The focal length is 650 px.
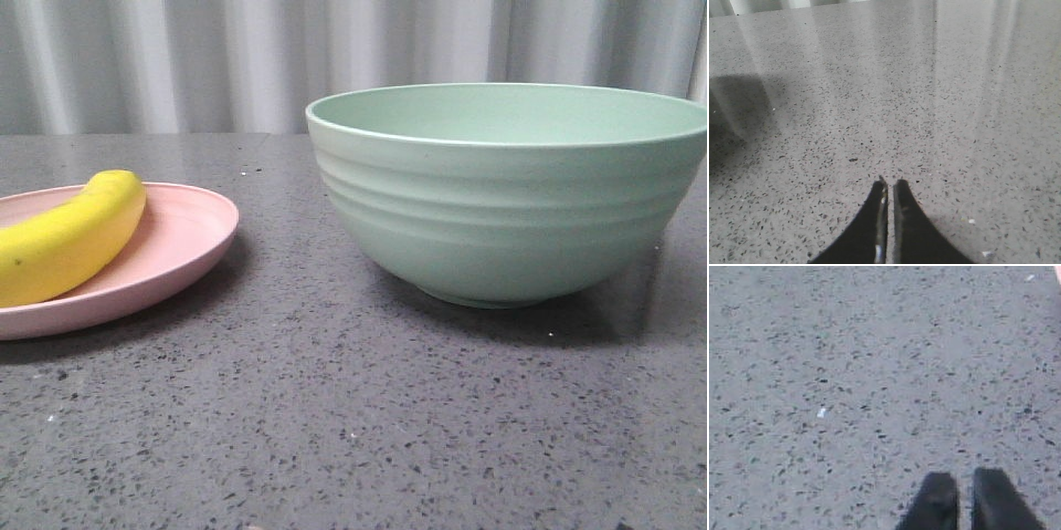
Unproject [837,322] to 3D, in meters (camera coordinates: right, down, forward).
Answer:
(-0.020, -0.032, 0.272)

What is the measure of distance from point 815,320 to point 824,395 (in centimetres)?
5.4

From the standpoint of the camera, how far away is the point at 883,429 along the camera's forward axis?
21.4 cm

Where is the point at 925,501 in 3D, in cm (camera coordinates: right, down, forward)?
(0.6, 1.6, 9.9)

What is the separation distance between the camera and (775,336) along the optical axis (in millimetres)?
269

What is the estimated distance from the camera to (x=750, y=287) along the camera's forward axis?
306 millimetres

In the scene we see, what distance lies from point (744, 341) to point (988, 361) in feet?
0.323

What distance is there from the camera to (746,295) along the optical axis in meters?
0.300

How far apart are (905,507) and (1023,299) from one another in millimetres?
126

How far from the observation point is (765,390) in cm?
23.9

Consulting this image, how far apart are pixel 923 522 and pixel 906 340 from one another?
0.553 feet

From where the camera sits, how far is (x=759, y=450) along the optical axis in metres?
0.212

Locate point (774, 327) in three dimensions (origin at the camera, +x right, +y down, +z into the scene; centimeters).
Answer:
(-4.5, -2.9, 27.5)

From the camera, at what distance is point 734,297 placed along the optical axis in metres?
0.300

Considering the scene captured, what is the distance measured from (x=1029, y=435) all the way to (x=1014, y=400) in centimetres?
1.9

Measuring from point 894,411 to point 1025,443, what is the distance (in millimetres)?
46

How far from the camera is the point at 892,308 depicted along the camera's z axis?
0.277 m

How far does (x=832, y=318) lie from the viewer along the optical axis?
0.276 metres
